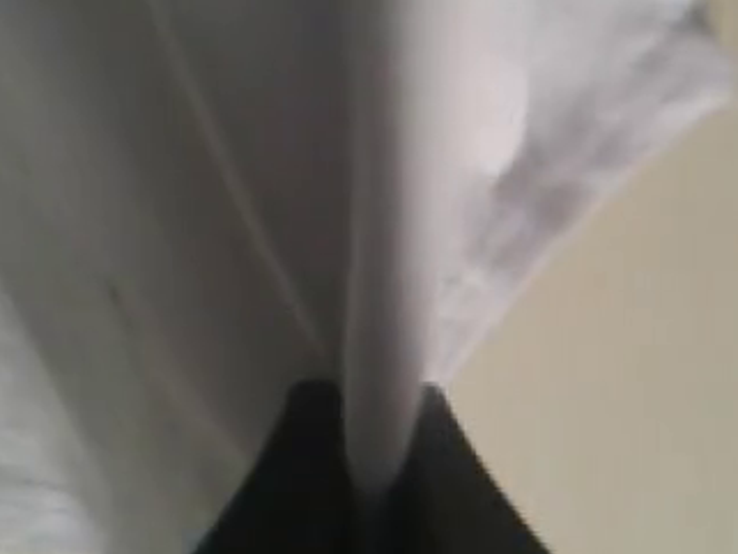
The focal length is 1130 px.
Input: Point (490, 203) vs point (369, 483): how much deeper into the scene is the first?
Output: 18.1 cm
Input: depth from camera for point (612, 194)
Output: 31.1 cm
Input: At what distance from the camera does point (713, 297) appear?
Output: 34.7 cm
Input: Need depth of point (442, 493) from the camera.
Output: 9.4 cm
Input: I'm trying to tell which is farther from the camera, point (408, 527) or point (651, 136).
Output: Point (651, 136)
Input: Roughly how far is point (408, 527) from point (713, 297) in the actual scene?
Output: 27.5 cm
